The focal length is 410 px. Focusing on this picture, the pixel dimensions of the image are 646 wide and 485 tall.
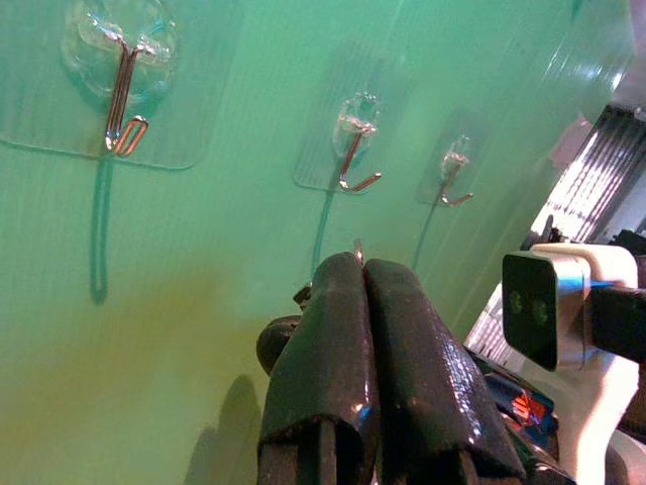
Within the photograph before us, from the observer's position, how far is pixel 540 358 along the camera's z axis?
0.14 metres

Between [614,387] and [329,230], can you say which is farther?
[329,230]

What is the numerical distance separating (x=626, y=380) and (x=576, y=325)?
0.03m

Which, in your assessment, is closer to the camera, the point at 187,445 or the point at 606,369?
the point at 606,369

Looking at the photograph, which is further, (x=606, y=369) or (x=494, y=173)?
(x=494, y=173)

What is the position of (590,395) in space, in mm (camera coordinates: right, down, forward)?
(89, 52, 139)

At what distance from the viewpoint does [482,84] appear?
0.703 ft

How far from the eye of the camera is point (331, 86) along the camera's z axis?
14.4 centimetres

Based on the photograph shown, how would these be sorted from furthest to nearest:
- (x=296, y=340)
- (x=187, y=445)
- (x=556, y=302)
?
(x=187, y=445), (x=556, y=302), (x=296, y=340)

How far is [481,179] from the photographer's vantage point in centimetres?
27.9

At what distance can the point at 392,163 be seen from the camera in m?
0.19

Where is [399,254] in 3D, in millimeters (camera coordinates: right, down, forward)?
(43, 7, 250)

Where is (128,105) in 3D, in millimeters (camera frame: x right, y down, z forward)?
(-49, -34, 102)

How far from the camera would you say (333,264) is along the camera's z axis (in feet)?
0.30

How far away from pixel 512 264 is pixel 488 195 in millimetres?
157

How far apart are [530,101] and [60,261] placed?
275 millimetres

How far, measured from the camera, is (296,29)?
123 millimetres

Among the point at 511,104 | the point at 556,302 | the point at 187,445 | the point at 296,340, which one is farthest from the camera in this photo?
the point at 511,104

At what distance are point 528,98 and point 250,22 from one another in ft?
0.70

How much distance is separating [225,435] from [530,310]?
15.0cm

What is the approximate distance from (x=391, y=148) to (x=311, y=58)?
0.07 m

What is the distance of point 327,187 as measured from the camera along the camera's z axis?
0.17 meters

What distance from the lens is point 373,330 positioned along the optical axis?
0.07 m
